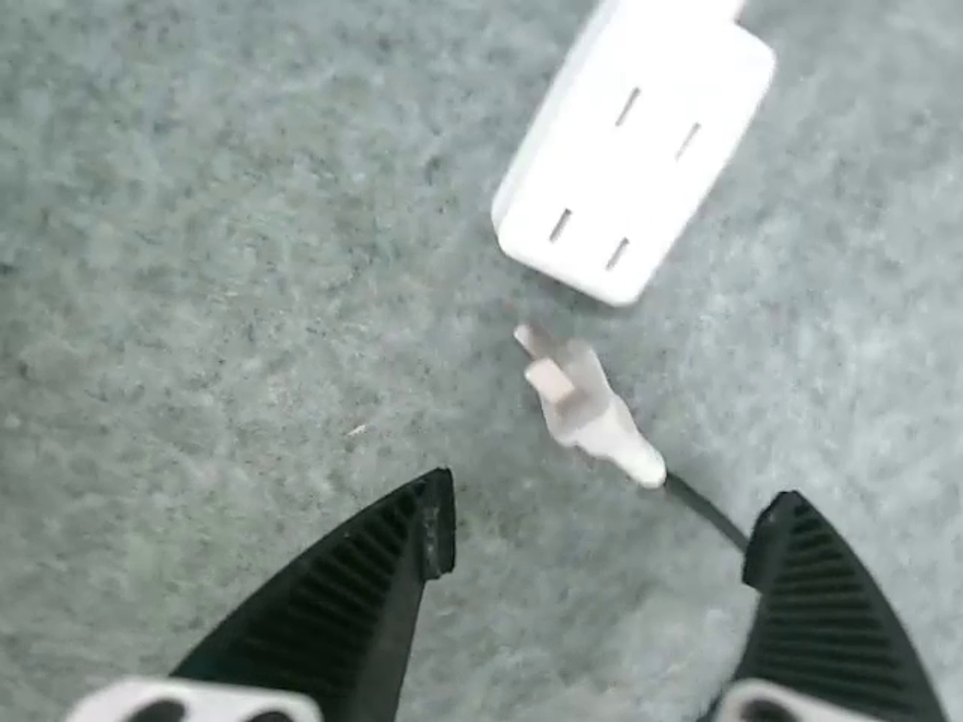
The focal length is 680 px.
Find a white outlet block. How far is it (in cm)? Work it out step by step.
Pixel: (632, 151)
Endpoints: (550, 89), (716, 176)
Apparent size = √((716 − 550)² + (176 − 89)²) = 187 px
Real size ≈ 3.3 cm
Depth = focal length × real size ÷ apparent size = 680 × 3.3 ÷ 187 = 12.0 cm
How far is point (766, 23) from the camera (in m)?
0.125
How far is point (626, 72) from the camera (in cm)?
10.9
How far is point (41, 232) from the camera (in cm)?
12.5
